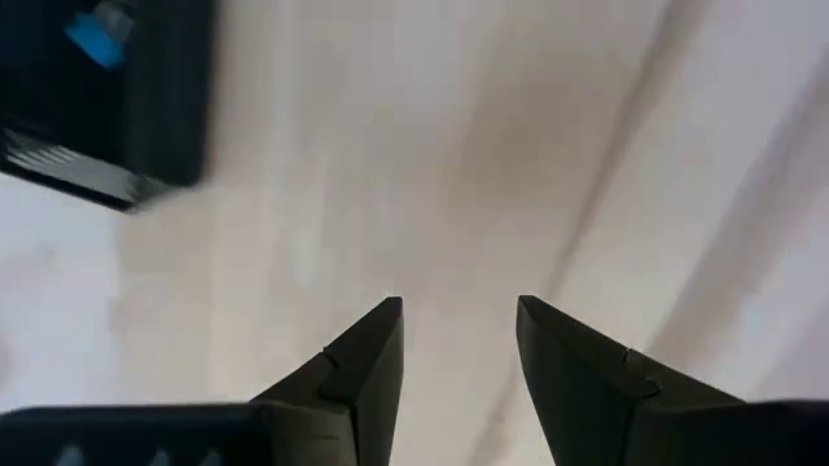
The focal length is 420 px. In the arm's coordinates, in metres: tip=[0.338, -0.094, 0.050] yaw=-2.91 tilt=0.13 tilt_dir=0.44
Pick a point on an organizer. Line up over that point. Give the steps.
Organizer: at (110, 99)
Going straight down, the gripper lands at: (463, 231)
Gap right in the image ≈ -0.137 m
Gap up in the image ≈ 0.049 m
Image right, in the arm's axes = (cos(yaw), sin(yaw)) = (cos(-2.91), sin(-2.91)) = (-0.973, -0.230)
Image up, in the arm's axes = (-sin(yaw), cos(yaw)) = (0.230, -0.973)
Move = gap right * image right + gap up * image up = -0.137 * (-0.973, -0.230) + 0.049 * (0.230, -0.973) = (0.145, -0.016) m
Target = tip + move = (0.338, -0.094) + (0.145, -0.016) = (0.483, -0.110) m
Distance to move = sqrt(0.145^2 + (-0.016)^2) = 0.146 m
Lined up to begin with (within 0.02 m)? 0.146 >= 0.02, so no
